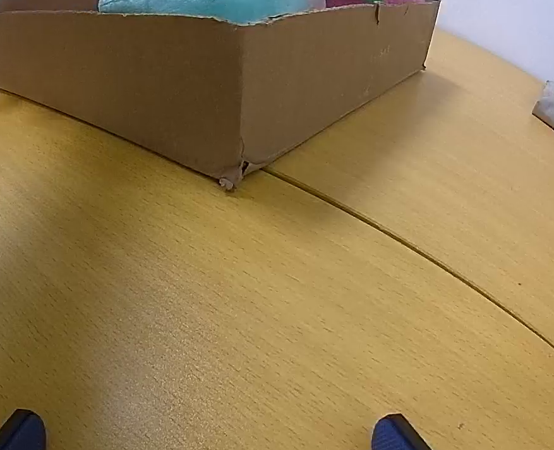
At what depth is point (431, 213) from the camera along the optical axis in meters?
0.206

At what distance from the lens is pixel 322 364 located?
130 millimetres

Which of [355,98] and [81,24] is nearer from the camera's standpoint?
[81,24]

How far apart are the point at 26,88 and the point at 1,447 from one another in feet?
0.866

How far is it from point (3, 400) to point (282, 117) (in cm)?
17.3

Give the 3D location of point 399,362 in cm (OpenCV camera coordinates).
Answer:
(4.8, 4.9, 13.6)

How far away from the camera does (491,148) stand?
297mm

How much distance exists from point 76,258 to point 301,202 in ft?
0.356

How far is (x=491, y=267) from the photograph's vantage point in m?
0.185

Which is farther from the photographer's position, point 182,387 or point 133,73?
point 133,73

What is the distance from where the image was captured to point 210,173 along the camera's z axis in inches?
7.57

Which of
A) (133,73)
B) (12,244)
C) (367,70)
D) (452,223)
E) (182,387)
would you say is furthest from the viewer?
(367,70)

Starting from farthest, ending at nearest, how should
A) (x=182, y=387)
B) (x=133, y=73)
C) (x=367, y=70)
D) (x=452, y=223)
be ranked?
(x=367, y=70), (x=452, y=223), (x=133, y=73), (x=182, y=387)

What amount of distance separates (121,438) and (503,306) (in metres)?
0.177

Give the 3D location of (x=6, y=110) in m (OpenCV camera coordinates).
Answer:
(-0.202, -0.101, 0.242)

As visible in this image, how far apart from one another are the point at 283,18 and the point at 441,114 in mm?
225

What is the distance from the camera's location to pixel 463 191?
0.232 m

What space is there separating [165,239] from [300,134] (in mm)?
100

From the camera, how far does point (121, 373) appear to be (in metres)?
0.116

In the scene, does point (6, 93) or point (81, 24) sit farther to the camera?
point (6, 93)

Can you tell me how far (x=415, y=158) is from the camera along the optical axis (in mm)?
246

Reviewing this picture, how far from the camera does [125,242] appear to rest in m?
0.159

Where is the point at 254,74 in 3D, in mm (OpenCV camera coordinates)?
(-7, -63, 152)
